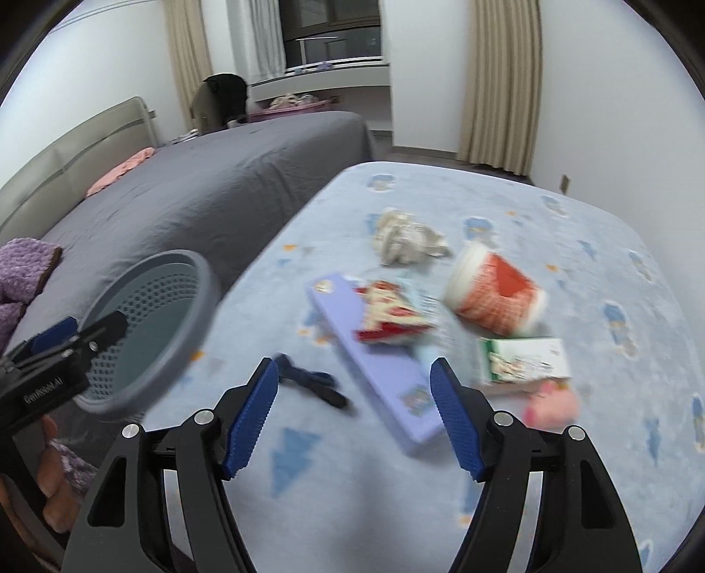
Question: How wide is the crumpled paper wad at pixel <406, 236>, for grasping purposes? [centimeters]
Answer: The crumpled paper wad at pixel <406, 236>: about 7.9 centimeters.

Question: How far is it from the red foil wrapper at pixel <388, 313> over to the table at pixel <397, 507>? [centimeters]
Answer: Estimated: 13.1 centimeters.

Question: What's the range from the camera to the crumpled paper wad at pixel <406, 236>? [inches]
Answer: The depth is 10.6 inches.

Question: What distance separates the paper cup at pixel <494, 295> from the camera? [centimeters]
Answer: Somewhere near 19.3 centimeters.

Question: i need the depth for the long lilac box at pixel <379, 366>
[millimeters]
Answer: It's roughly 167 millimeters from the lens.

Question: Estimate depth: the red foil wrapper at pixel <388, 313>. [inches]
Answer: It's 6.6 inches away.

